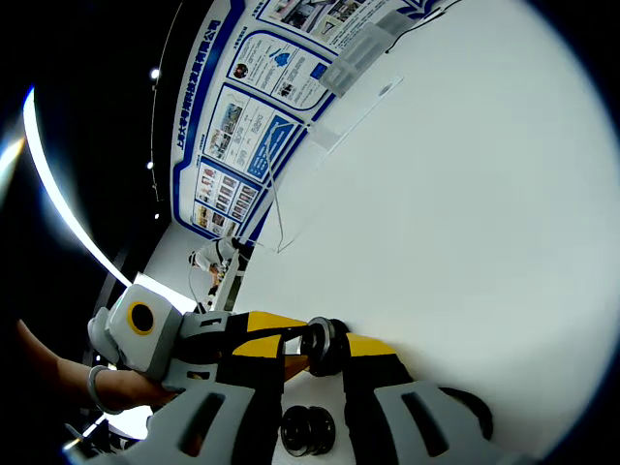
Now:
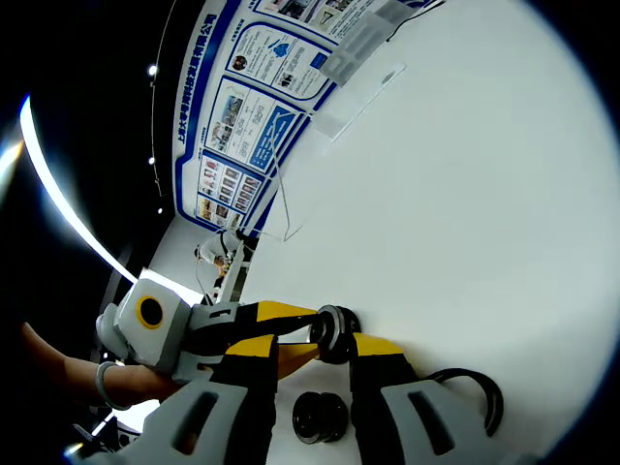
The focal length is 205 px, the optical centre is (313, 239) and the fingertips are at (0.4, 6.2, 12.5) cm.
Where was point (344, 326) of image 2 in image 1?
[334, 338]
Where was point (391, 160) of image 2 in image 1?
[386, 172]
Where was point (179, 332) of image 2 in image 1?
[170, 340]
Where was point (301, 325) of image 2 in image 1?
[292, 336]
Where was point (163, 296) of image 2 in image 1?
[154, 303]
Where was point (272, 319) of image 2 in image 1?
[262, 329]
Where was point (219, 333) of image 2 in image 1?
[211, 342]
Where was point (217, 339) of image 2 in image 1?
[208, 347]
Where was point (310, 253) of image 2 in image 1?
[302, 265]
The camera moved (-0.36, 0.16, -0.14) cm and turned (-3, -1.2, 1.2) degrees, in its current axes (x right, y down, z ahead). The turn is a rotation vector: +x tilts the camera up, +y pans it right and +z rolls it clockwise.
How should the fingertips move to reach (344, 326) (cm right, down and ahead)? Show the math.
Match in image 1: (334, 338)
Lens distortion: small
Corrected for the turn = (334, 338) rotated by (3, 1.2, -1.2) degrees = (340, 325)
Parallax in x = 340 - 344 = -4 px, too small to triangulate
Depth: about 12.3 cm
Right of the camera: about 2.0 cm
Down from the camera: about 5.6 cm
From the fingertips = (right, down, depth) - fingertips = (2.0, 5.6, 12.3) - (0.4, 6.2, 12.5) = (1.6, -0.6, -0.2) cm
If I closed now, would that point be between the fingertips? yes
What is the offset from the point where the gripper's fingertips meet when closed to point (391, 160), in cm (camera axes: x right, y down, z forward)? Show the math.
Match in image 1: (386, 172)
Lens distortion: small
Corrected for the turn = (386, 172) rotated by (3, 1.2, -1.2) degrees = (391, 158)
Parallax in y = 158 - 160 = -2 px, too small to triangulate
Depth: about 18.1 cm
Right of the camera: about 7.7 cm
Down from the camera: about -7.8 cm
From the fingertips = (right, down, depth) - fingertips = (7.7, -7.8, 18.1) - (0.4, 6.2, 12.5) = (7.3, -14.0, 5.6) cm
If I closed now, would that point be between the fingertips? no
